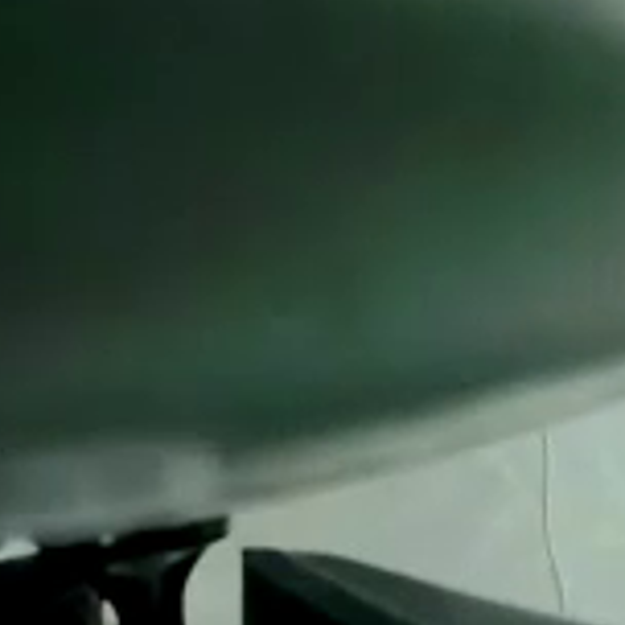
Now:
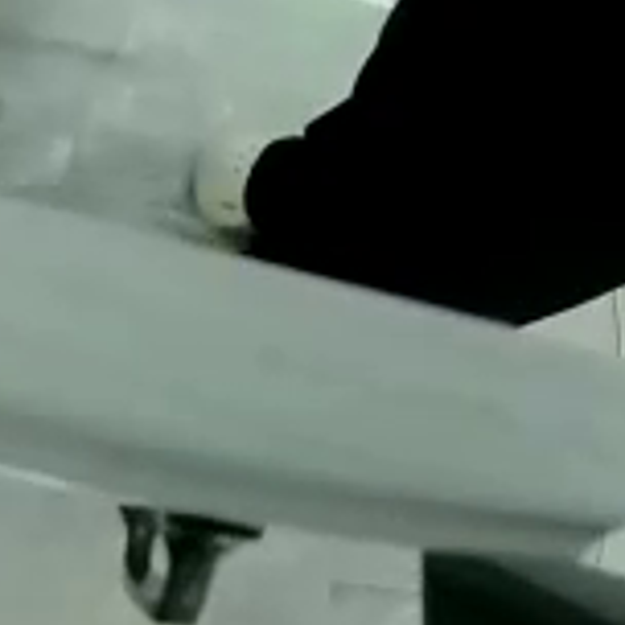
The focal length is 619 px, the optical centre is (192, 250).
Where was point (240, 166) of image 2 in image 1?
hidden
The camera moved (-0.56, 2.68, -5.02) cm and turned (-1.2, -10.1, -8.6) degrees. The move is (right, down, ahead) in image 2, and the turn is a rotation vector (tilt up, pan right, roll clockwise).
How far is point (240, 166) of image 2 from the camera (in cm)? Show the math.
Same point in image 1: hidden, so can't triangulate
Depth by eye ≈ 81.7 cm
